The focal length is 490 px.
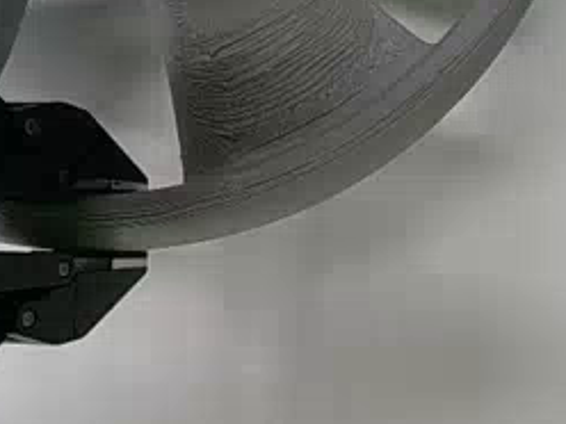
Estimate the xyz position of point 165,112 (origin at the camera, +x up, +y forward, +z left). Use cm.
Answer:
(4.7, 24.2, 5.4)

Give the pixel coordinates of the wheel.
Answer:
(281,190)

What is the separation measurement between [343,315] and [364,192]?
61 mm

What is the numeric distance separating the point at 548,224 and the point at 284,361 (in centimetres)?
15.2

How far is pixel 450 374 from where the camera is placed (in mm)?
237

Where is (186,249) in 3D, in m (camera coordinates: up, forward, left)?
(-0.018, 0.238, 0.044)

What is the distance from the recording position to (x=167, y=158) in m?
0.24

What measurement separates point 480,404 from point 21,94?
0.873 ft

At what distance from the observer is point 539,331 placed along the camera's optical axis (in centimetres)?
23.8

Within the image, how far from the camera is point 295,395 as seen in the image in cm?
23.6

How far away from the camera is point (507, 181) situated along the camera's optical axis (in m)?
0.24

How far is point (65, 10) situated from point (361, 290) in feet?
0.63

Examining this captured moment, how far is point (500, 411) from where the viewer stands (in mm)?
236

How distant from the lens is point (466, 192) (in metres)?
0.24

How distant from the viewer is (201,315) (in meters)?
0.24
